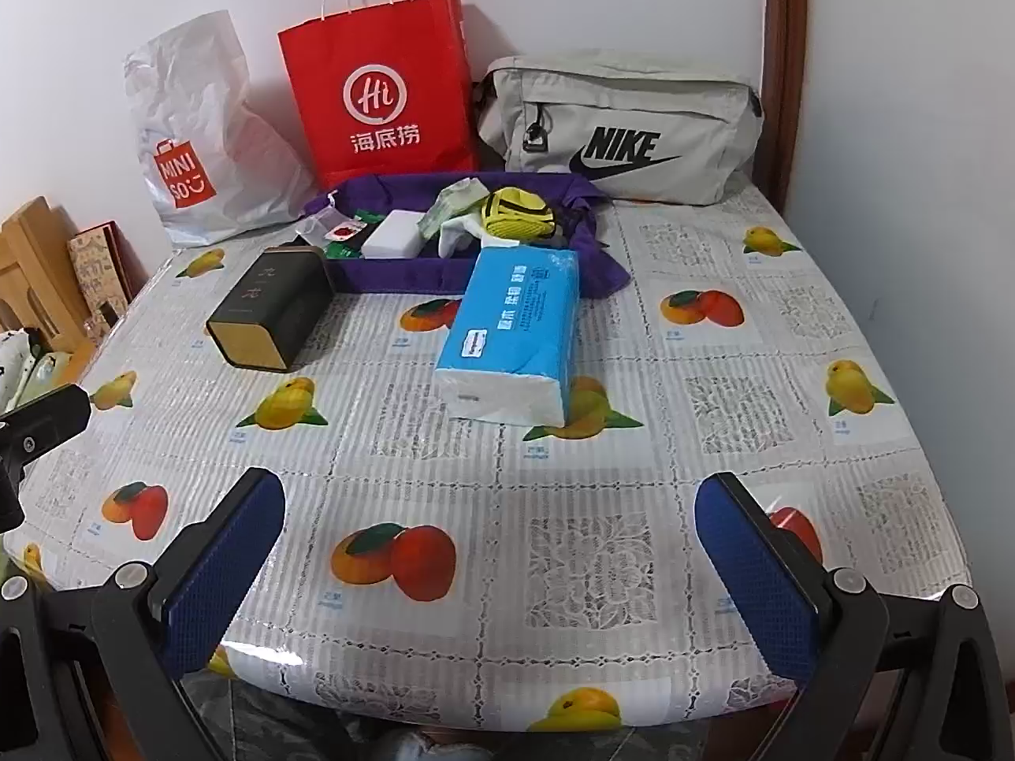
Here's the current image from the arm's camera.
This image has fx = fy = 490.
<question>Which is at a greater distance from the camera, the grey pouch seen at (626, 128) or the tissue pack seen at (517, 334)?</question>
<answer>The grey pouch</answer>
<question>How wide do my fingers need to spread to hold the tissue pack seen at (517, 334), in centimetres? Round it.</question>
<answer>Roughly 9 centimetres</answer>
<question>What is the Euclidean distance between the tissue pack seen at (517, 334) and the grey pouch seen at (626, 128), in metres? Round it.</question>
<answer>Roughly 0.35 metres</answer>
